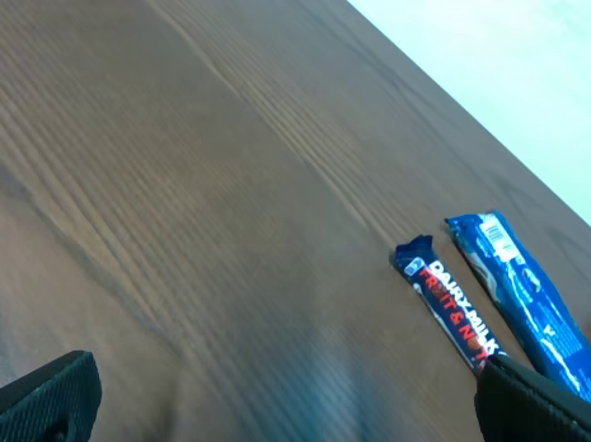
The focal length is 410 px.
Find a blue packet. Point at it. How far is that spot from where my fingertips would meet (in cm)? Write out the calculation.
Where the fingertips would meet: pixel (280, 375), depth ≈ 9.5 cm
Blue packet: pixel (512, 277), depth ≈ 33.2 cm
Forward = object depth - fingertip depth = 33.2 - 9.5 = 23.7 cm
Right of the fingertips ≈ 18.5 cm
Down from the fingertips ≈ 0.5 cm
Total distance = sqrt(forward^2 + right^2 + down^2) = sqrt(23.7^2 + 18.5^2 + 0.5^2) = 30.1 cm
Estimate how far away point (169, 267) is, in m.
0.239
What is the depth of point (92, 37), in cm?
32.1
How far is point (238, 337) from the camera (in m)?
0.233
